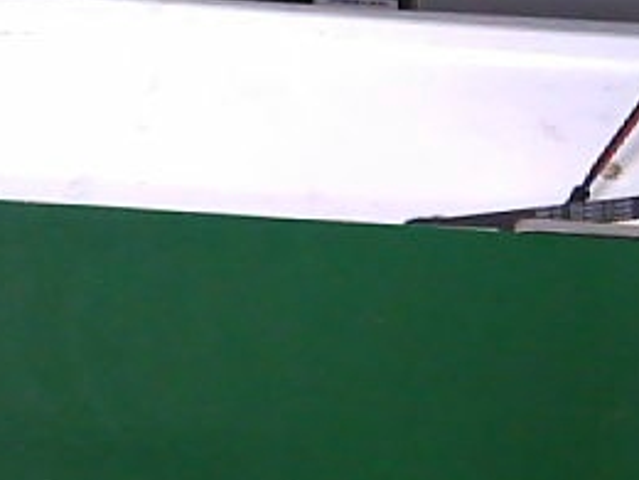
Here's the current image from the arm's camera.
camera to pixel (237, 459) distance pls ~32.8 cm
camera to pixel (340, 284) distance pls ~36.5 cm
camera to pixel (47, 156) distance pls ~48.9 cm
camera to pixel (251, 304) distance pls ~36.1 cm
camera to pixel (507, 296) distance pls ~36.0 cm
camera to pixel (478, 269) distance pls ~36.7 cm
